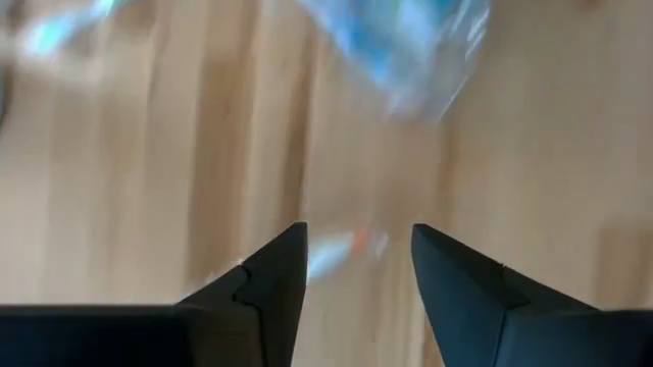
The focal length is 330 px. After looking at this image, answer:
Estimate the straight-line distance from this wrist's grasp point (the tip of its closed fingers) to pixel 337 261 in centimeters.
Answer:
11.9

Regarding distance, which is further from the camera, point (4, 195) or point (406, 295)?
point (4, 195)

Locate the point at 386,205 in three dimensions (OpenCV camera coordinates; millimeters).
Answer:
(38, 13, 219)

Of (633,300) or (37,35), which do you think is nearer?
(633,300)

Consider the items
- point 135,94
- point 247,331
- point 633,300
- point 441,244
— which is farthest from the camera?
point 135,94

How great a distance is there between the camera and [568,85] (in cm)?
19.9

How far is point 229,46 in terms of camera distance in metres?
0.243

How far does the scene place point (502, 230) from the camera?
20.5cm

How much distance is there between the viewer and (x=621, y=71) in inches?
7.61

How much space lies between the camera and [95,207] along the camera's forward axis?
0.863ft

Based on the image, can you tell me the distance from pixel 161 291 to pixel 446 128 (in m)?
0.237

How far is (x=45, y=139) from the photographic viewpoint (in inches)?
10.77

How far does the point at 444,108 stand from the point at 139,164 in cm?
22.9

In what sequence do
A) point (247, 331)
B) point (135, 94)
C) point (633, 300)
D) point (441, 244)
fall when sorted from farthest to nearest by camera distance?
point (135, 94) → point (633, 300) → point (441, 244) → point (247, 331)

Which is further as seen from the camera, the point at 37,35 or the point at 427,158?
the point at 37,35

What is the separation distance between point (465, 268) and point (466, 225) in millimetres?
148

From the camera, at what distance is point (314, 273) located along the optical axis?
0.743ft

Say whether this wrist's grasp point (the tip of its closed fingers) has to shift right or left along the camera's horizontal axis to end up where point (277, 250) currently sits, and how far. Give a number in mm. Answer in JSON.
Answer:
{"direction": "left", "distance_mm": 23}

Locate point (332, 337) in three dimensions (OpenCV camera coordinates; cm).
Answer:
(0.2, 10.3, 22.4)

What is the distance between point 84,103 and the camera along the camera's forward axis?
0.267m

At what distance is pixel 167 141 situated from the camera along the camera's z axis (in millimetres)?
251

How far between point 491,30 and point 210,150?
20.7 centimetres

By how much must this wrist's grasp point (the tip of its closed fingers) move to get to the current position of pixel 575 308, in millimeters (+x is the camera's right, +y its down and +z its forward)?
(34, 3, -51)

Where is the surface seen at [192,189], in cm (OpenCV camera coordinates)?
(-10.2, 0.2, 24.7)

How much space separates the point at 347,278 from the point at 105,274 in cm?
19.4

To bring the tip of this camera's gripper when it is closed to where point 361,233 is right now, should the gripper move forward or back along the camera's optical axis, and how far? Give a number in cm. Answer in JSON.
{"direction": "forward", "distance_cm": 11.2}

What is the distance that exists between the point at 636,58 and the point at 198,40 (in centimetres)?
28.7
